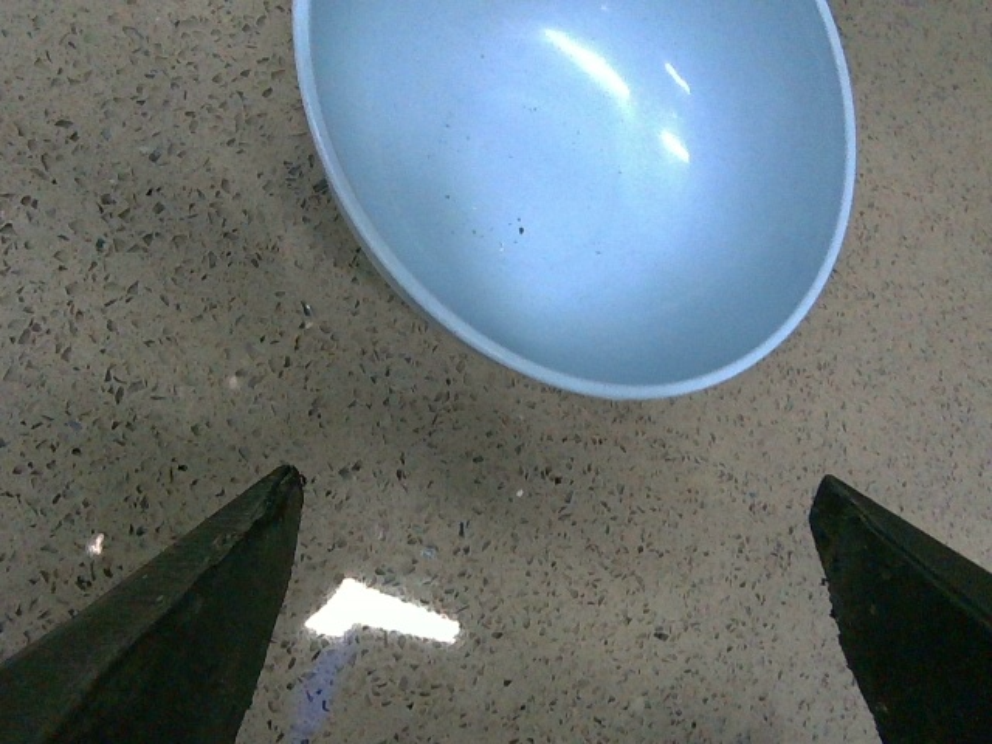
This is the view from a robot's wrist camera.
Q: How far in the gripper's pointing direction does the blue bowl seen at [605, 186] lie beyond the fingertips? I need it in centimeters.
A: 11.2
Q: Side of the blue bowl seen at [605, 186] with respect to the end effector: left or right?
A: right
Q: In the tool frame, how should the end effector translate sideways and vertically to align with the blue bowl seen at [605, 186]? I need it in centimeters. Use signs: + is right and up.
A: (2.3, 2.4)
